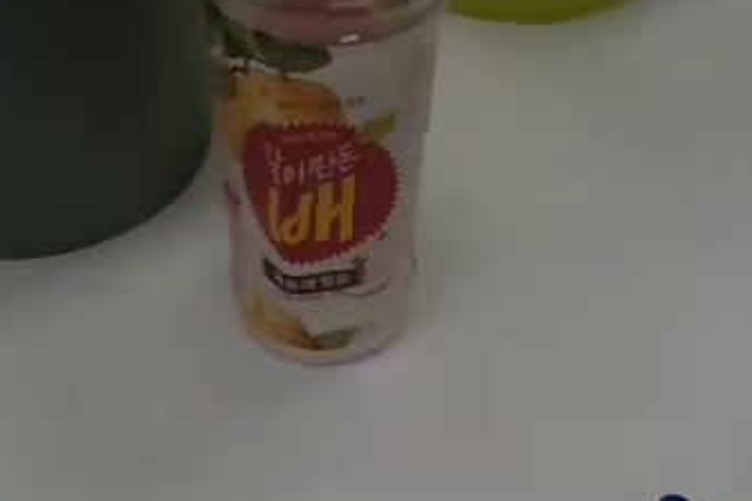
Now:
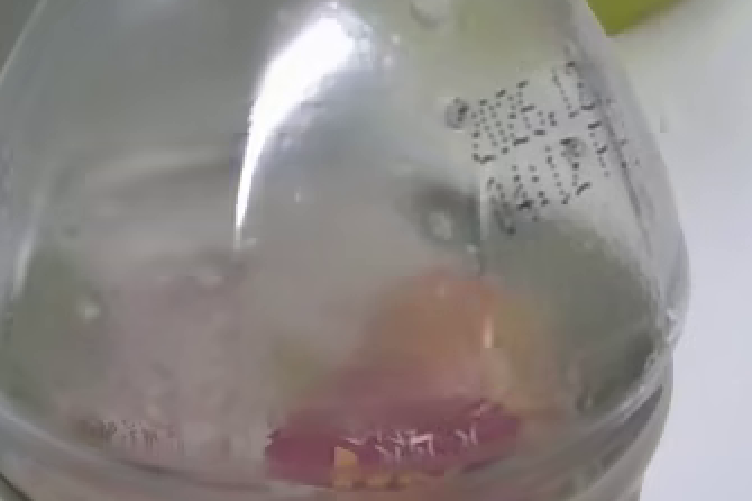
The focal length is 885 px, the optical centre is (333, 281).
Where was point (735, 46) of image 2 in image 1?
[676, 34]
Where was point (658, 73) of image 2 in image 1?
[589, 48]
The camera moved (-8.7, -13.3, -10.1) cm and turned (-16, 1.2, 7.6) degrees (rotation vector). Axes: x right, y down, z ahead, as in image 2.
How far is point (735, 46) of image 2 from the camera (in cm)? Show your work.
Same point in image 1: (676, 34)
Lens distortion: small
With the camera's turn undone = (676, 34) rotated by (16, -1.2, -7.6) degrees = (643, -310)
Disparity in y = -310 − 46 = -356 px
Pixels from centre = -310 − 281 = -591 px
Depth = (focal length × move down − pixels from centre × move ahead) / disparity = (885 × (-13.3) − (-591) × (-10.1)) / (-356) = (-11770.5 − 5969.1) / (-356) = -17739.6 / (-356) = 49.8 cm
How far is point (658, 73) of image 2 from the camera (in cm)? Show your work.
Same point in image 1: (589, 48)
Lens distortion: small
With the camera's turn undone = (589, 48) rotated by (16, -1.2, -7.6) degrees = (546, -279)
Disparity in y = -279 − 73 = -352 px
Pixels from centre = -279 − 281 = -560 px
Depth = (focal length × move down − pixels from centre × move ahead) / disparity = (885 × (-13.3) − (-560) × (-10.1)) / (-352) = (-11770.5 − 5656) / (-352) = -17426.5 / (-352) = 49.5 cm
